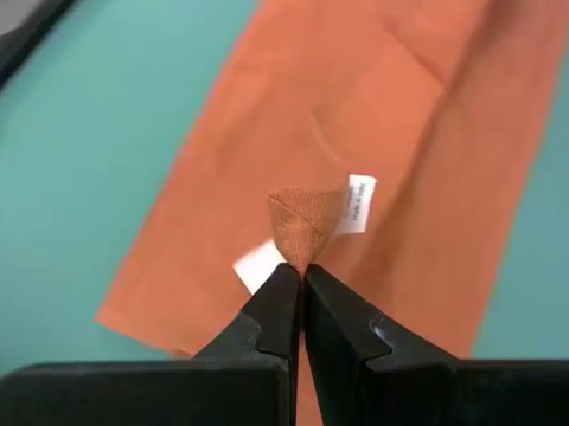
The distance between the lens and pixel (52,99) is 34.4 cm.
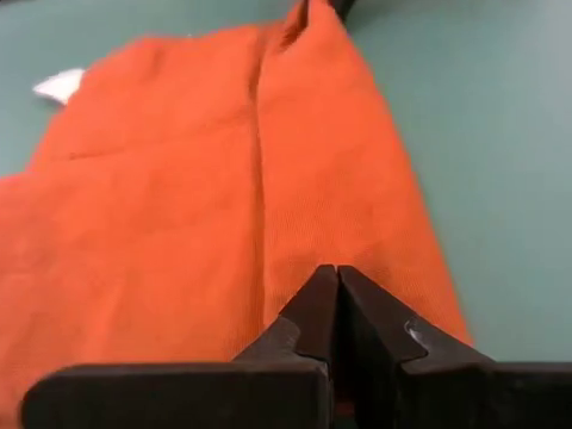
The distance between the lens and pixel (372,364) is 7.0 cm.
